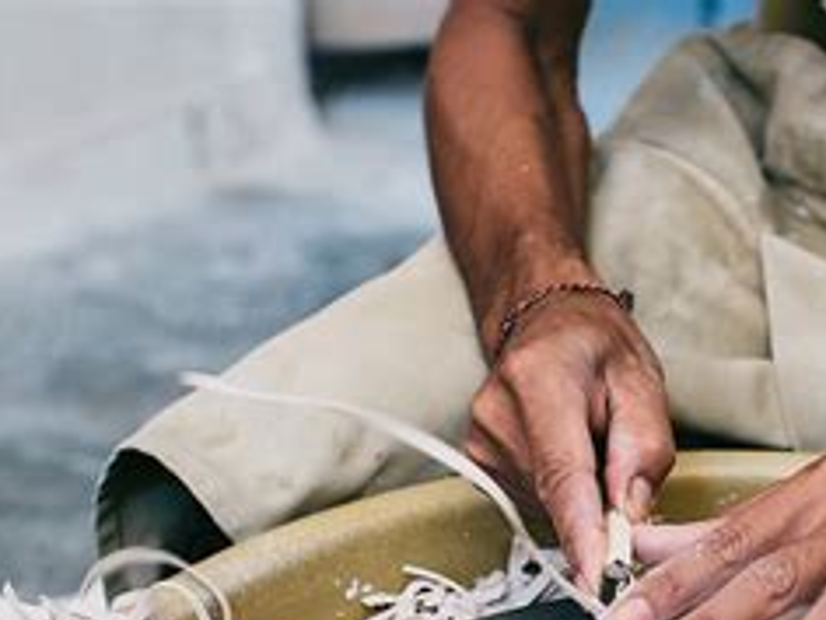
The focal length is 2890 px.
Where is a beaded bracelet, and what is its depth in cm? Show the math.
Location: (544, 295)
Endpoints: (498, 327), (624, 288)
Size in pixels = √((624 − 498)² + (327 − 288)²) = 132 px
True size ≈ 6.3 cm
Distance from the camera = focal length × true size / size in pixels = 2890 × 6.3 / 132 = 137.9 cm
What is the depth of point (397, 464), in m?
1.413
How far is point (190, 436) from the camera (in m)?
1.367
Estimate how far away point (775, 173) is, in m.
1.545
